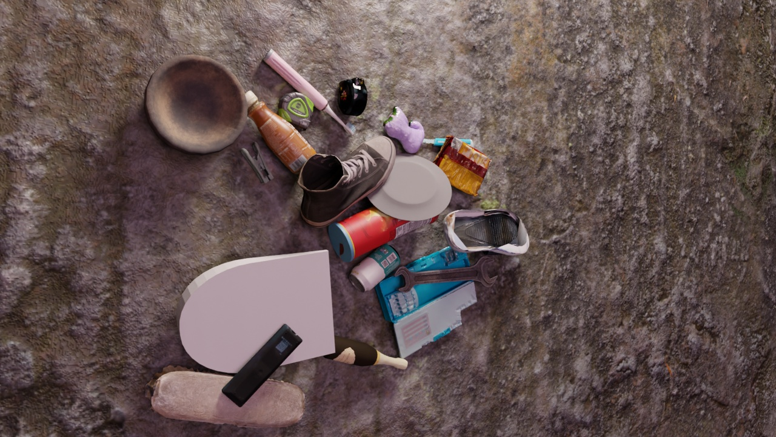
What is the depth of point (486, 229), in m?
1.208
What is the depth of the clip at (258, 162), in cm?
100.7
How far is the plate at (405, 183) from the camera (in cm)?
110.6
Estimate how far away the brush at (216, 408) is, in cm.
95.6
